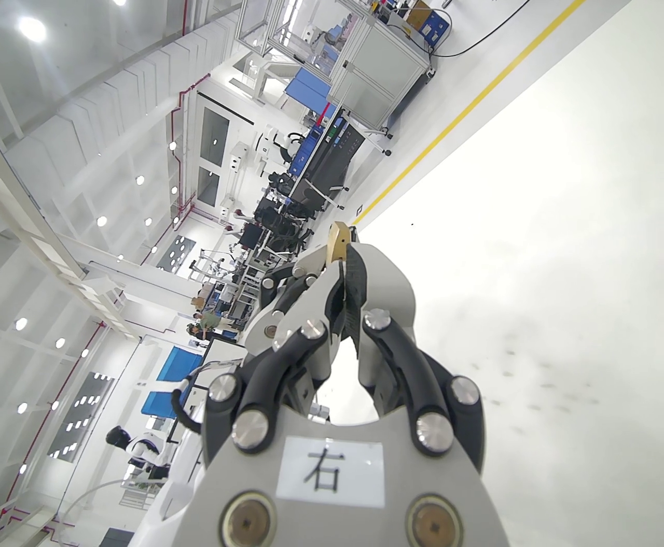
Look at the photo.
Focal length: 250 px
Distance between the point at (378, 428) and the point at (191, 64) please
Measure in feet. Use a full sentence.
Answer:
From the point at (378, 428) to the point at (191, 64) it is 20.6 feet.
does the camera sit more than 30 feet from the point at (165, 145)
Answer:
no
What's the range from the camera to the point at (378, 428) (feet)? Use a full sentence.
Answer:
The distance between the lens and the point at (378, 428) is 0.2 feet.
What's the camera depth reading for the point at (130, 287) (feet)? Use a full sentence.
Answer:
The distance between the lens and the point at (130, 287) is 18.5 feet.
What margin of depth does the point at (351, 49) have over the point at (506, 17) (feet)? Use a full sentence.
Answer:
From the camera, the point at (351, 49) is more distant than the point at (506, 17) by 2.4 feet.
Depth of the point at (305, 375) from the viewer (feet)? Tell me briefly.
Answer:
The depth of the point at (305, 375) is 0.3 feet.
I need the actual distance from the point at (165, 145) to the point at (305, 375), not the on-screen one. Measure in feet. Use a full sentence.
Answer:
The estimated distance from the point at (305, 375) to the point at (165, 145) is 25.6 feet.
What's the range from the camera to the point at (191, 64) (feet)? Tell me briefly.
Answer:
The point at (191, 64) sits 14.6 feet from the camera.
